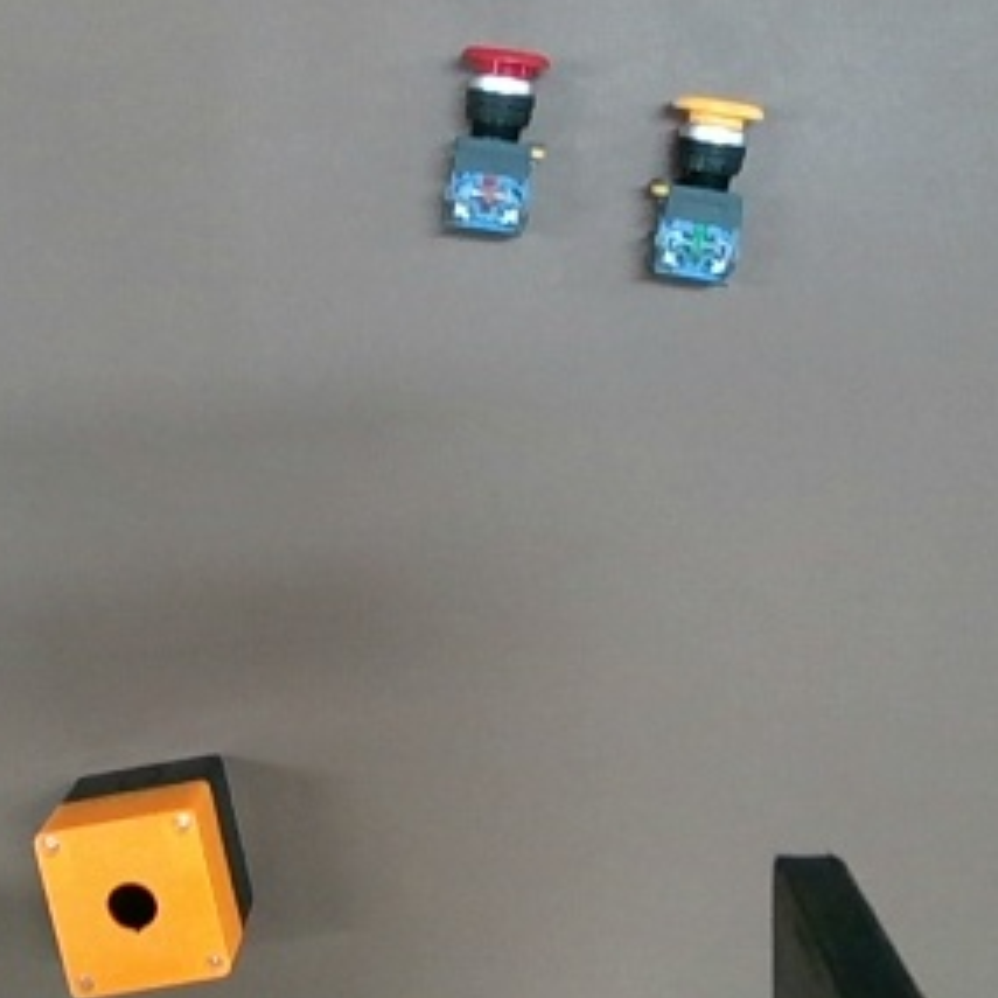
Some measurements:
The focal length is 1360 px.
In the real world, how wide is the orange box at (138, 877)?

It's about 3.1 inches across.

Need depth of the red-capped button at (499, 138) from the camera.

About 22.8 inches.

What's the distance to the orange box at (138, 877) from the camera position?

22.8 inches from the camera.

